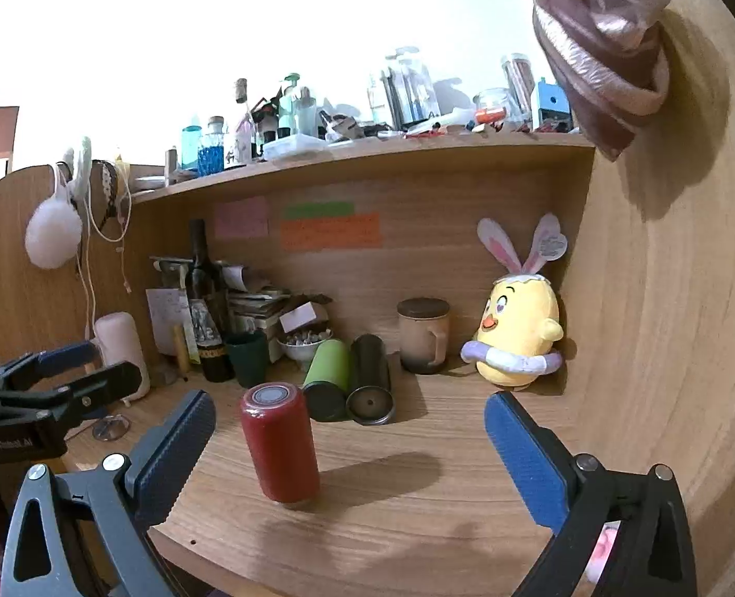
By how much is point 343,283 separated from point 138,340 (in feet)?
1.36

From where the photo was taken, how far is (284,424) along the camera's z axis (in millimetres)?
238

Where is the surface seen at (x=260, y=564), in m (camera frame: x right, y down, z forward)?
(-0.089, 0.231, 0.195)

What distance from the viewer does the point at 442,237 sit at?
0.57 m

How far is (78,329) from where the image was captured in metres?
0.39

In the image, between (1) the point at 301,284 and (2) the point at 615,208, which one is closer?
(2) the point at 615,208

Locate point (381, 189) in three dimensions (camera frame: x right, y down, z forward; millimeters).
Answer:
(28, -201, 573)

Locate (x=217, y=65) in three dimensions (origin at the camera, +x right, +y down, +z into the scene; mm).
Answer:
(-369, -594, 587)

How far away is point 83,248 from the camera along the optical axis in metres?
0.40

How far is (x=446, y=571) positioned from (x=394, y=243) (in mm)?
523

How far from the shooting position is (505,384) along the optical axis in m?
0.45

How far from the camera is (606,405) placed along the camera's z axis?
27.0cm

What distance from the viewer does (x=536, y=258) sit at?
1.519 feet

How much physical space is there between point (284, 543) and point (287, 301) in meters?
0.47

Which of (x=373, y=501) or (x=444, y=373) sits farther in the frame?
(x=444, y=373)

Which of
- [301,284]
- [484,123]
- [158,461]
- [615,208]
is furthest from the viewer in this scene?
[301,284]

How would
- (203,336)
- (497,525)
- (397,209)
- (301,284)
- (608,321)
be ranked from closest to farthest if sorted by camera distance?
(497,525) → (608,321) → (203,336) → (397,209) → (301,284)

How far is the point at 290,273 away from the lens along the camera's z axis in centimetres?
66.2

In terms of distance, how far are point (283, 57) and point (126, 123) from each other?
59.2 centimetres

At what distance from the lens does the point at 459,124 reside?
332mm

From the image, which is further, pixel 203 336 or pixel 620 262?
pixel 203 336

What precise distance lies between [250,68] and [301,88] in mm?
277

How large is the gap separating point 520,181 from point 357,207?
310 mm
